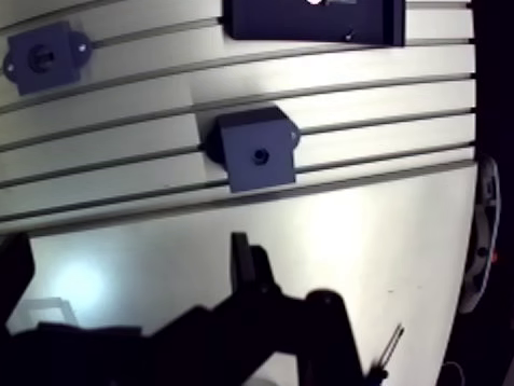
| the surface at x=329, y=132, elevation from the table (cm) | 0.0 |
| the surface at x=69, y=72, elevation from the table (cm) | 2.6 |
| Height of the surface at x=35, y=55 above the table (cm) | 1.6 |
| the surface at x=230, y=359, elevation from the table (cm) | 41.1 |
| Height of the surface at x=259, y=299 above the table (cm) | 39.5 |
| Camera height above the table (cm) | 49.4 |
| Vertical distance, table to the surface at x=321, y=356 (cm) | 42.0 |
